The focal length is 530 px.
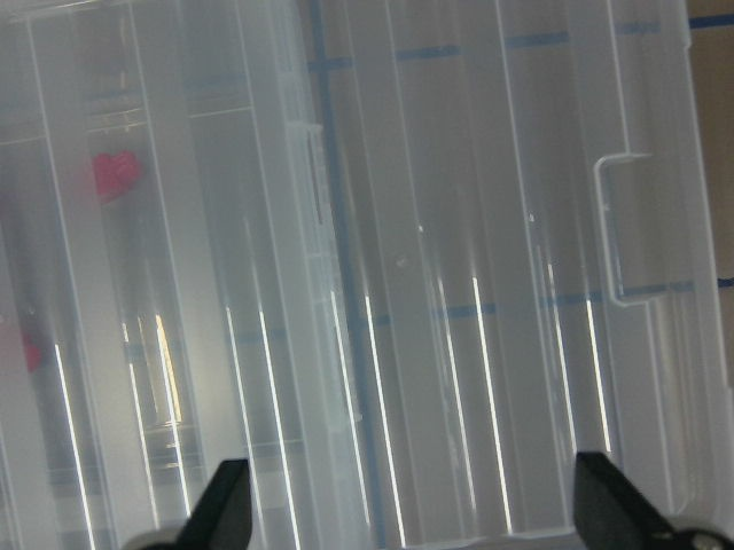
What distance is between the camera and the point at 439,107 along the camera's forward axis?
486 mm

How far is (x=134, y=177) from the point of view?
0.472 metres

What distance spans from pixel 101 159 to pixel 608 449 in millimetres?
531

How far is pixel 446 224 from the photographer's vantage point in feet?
1.614

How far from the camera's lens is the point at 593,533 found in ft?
0.438

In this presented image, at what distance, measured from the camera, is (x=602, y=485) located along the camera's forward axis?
0.128 meters

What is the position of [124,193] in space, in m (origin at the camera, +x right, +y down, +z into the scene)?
(-0.216, -0.072, 0.469)

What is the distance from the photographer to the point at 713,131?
486 millimetres

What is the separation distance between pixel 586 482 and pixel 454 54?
43.0cm

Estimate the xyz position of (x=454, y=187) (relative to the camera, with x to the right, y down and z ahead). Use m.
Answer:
(0.078, -0.081, 0.490)

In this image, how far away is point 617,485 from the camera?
0.128 metres

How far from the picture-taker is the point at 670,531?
11.0cm

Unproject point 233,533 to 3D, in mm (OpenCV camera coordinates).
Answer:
(-33, 63, 129)

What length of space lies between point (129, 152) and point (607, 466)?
0.460 m

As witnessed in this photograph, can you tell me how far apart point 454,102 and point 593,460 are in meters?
0.403

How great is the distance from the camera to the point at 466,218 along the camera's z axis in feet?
1.613
